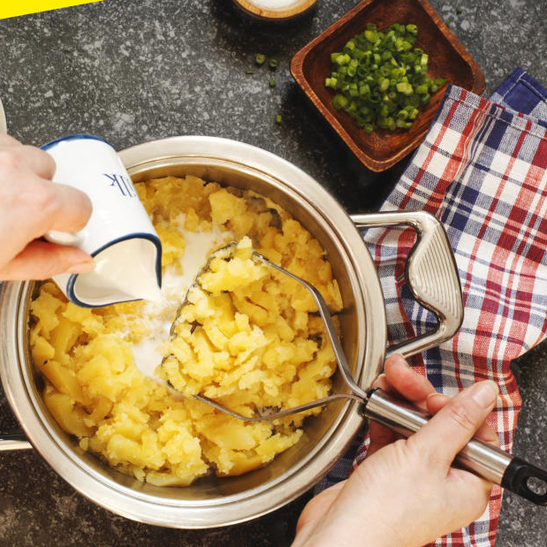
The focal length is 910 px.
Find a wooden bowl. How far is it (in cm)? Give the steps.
Location: (429, 40)
Edges: (340, 135), (430, 6)
Size in the image = sqrt((430 - 340)^2 + (135 - 6)^2) = 157 px
Actual size ≈ 10.7 cm
Depth = focal length * actual size / size in the image = 910 * 10.7 / 157 = 62.0 cm
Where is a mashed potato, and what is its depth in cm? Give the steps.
Location: (207, 359)
Edges: (85, 449), (307, 231)
Size in the image = sqrt((307 - 85)^2 + (449 - 231)^2) = 311 px
Actual size ≈ 19.5 cm
Depth = focal length * actual size / size in the image = 910 * 19.5 / 311 = 57.1 cm
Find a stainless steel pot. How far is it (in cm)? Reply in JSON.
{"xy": [320, 429], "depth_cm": 56.2}
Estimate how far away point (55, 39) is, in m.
0.650
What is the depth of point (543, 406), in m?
0.640
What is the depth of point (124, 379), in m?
0.561
